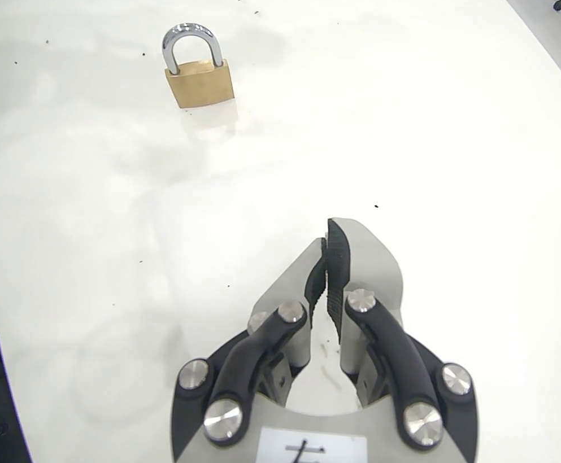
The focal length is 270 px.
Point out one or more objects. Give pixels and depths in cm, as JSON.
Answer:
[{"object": "padlock", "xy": [199, 79], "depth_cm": 20.8}]

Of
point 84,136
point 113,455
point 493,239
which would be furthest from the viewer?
point 84,136

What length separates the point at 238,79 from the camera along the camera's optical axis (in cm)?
24.1

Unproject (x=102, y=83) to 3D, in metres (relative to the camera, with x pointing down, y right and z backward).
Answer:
(-0.126, -0.150, -0.239)

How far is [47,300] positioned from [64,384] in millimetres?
55

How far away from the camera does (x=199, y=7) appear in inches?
10.51

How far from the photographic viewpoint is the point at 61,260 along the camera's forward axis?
19.5 cm

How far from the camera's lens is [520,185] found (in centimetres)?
21.8

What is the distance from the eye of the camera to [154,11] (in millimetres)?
265

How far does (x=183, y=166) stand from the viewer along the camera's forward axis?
0.216 m

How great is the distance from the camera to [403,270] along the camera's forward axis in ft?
0.629

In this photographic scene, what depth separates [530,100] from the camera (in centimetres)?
25.1

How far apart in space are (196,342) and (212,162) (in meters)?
0.131

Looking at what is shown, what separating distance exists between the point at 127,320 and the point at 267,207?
0.121 metres

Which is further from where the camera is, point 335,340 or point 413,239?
point 413,239

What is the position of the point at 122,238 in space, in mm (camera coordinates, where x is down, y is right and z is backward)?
(4, -108, -199)

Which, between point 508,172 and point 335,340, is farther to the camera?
point 508,172

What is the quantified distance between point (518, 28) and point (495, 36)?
5.4 centimetres
